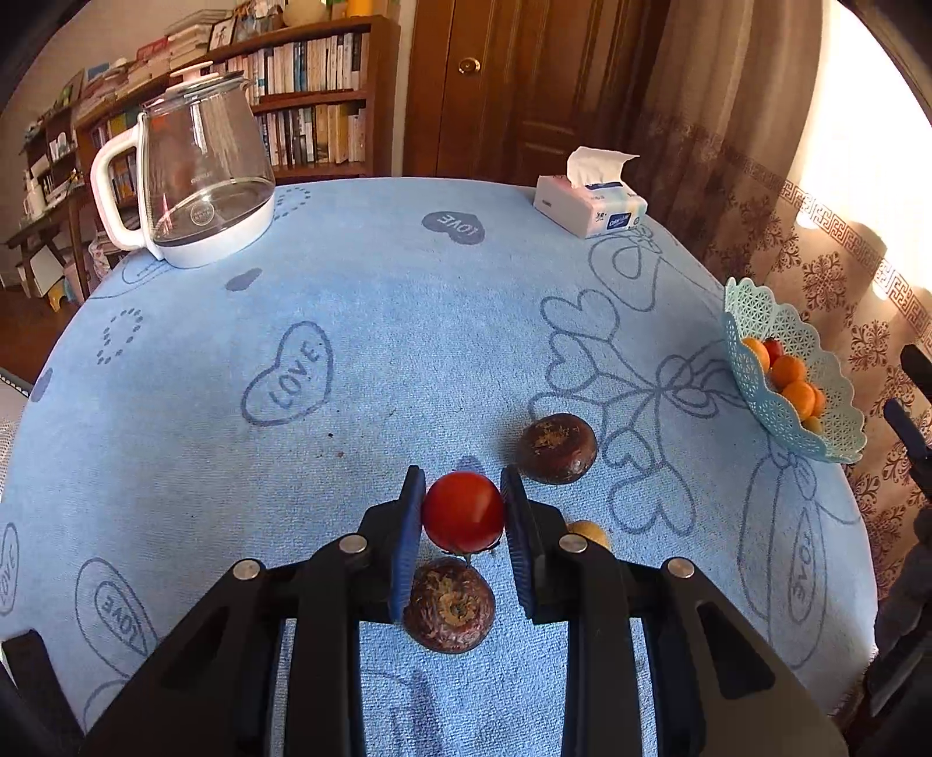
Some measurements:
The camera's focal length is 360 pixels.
Is the width of the dark brown fruit @ (558, 448) above 9 centimetres? Write 1 for yes and 0 for no.
Answer:
0
Between the dark brown fruit @ (558, 448) and the tissue pack @ (597, 208), which is nearer the lens?
Answer:
the dark brown fruit
What's the camera depth reading for the red tomato @ (464, 508) in centimeters?
Answer:
10.2 centimetres
